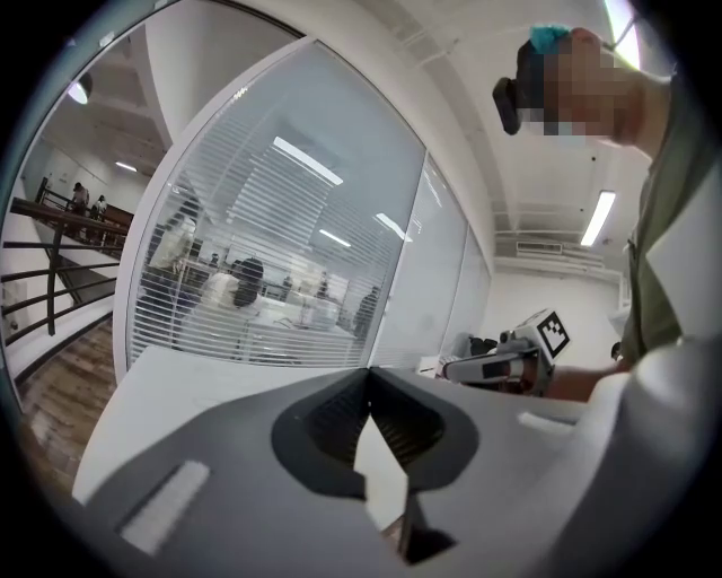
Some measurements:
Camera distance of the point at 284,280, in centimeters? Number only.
59.9
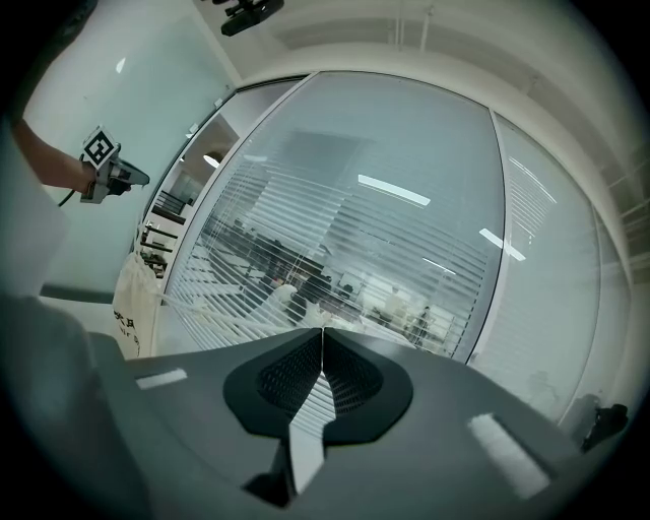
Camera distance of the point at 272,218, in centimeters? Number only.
47.2
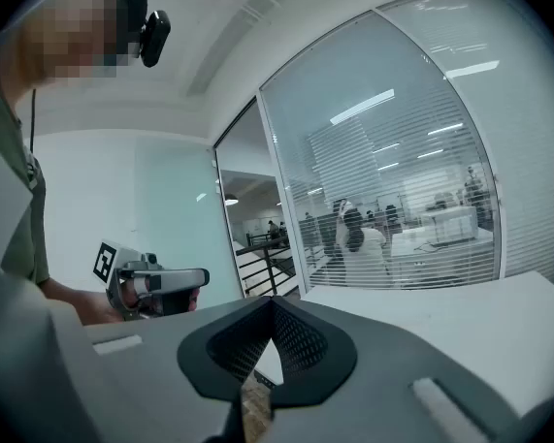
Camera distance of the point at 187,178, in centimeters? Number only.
142.0
